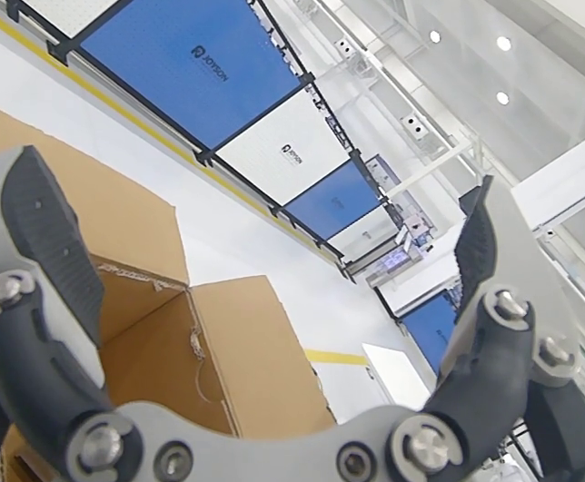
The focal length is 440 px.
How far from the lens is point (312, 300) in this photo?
410.5 cm

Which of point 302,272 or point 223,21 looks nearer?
point 223,21

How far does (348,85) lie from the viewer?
756.9 centimetres

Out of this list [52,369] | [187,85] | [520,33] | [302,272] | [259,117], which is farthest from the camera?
[520,33]

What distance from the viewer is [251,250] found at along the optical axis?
3.412m

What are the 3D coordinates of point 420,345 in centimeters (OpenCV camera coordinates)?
(180.8, 145.9, 664.4)

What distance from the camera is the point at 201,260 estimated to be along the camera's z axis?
2584 mm

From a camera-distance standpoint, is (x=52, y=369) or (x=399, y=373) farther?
(x=399, y=373)

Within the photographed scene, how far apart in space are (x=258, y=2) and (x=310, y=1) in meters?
5.640

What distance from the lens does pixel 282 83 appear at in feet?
10.281

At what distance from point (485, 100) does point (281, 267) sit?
552.5 cm

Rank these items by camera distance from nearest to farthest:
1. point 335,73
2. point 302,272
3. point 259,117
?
1. point 259,117
2. point 302,272
3. point 335,73

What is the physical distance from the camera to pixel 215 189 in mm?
3418

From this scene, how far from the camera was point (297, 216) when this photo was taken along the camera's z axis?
15.718 feet

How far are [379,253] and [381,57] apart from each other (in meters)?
3.915

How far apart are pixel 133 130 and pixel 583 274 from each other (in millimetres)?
7338

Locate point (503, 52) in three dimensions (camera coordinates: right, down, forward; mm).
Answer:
(3215, -2833, 6304)

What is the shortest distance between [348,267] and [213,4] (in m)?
4.276

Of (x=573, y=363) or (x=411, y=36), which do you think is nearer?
(x=573, y=363)

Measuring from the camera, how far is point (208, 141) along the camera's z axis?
3349 mm

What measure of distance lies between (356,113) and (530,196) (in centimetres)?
316.6

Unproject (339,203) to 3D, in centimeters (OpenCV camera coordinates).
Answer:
(52.7, -42.1, 490.8)

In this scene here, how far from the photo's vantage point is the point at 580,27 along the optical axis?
4.882 meters
